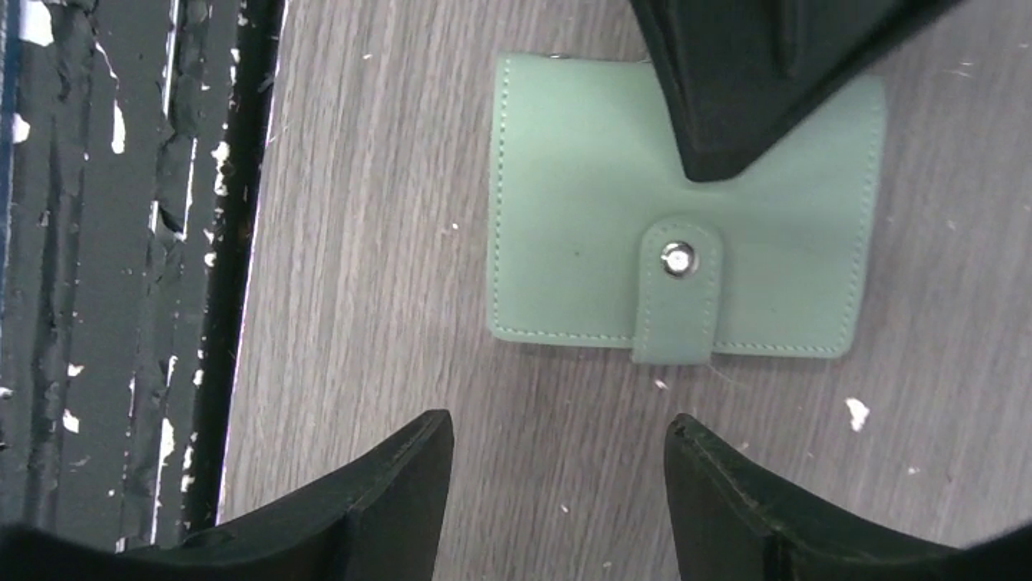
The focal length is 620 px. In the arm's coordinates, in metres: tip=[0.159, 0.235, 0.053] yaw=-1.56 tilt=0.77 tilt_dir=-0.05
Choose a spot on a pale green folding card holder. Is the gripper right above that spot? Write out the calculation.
Pale green folding card holder: pixel (596, 204)
Spot straight below the gripper: (547, 397)
Gap right in the image ~ 0.013 m
Gap up in the image ~ 0.056 m
Image right, in the arm's axes = (cos(yaw), sin(yaw)) = (cos(-1.56), sin(-1.56)) = (0.011, -1.000)
Image up, in the arm's axes = (-sin(yaw), cos(yaw)) = (1.000, 0.011)
Move = gap right * image right + gap up * image up = 0.013 * (0.011, -1.000) + 0.056 * (1.000, 0.011) = (0.056, -0.012) m
Target = tip + move = (0.159, 0.235) + (0.056, -0.012) = (0.215, 0.223) m
Length of the move = sqrt(0.056**2 + (-0.012)**2) = 0.057 m
Lined up (within 0.02 m)? 0.057 >= 0.02, so no
